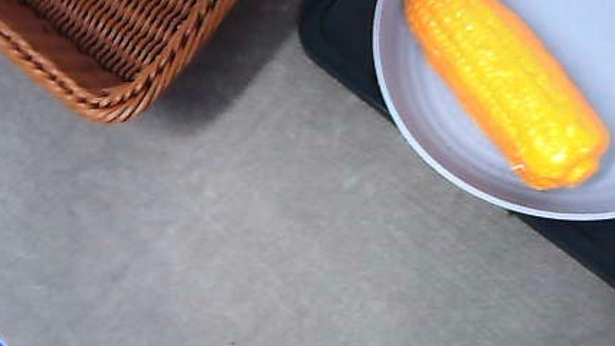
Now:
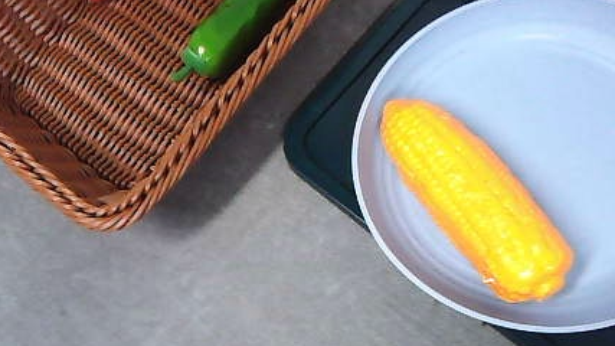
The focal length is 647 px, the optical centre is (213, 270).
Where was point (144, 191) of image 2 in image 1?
[149, 78]
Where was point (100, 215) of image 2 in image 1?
[103, 106]
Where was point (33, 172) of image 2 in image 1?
[31, 61]
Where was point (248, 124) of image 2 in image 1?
[260, 6]
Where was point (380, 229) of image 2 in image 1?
[403, 116]
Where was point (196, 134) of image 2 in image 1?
[203, 14]
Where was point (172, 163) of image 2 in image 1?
[178, 47]
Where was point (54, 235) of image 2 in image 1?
[57, 133]
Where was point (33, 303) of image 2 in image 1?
[40, 205]
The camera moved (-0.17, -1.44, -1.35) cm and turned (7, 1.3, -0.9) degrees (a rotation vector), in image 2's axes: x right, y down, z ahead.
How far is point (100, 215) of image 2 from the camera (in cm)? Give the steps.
Match in image 1: (103, 106)
Lens distortion: small
Corrected for the turn = (103, 106) rotated by (-7, -1.3, 0.9) degrees = (92, 186)
Parallax in y = 186 - 215 = -29 px
Pixels from centre = 186 - 270 = -84 px
Depth = (focal length × move down - pixels from centre × move ahead) / parallax = (647 × (-1.44) - (-84) × (-1.35)) / (-29) = (-931.68 - 113.4) / (-29) = -1045.08 / (-29) = 36.0 cm
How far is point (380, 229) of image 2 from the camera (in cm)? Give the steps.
Match in image 1: (403, 116)
Lens distortion: small
Corrected for the turn = (403, 116) rotated by (-7, -1.3, 0.9) degrees = (385, 201)
Parallax in y = 201 - 229 = -28 px
Pixels from centre = 201 - 270 = -69 px
Depth = (focal length × move down - pixels from centre × move ahead) / parallax = (647 × (-1.44) - (-69) × (-1.35)) / (-28) = (-931.68 - 93.15) / (-28) = -1024.83 / (-28) = 36.6 cm
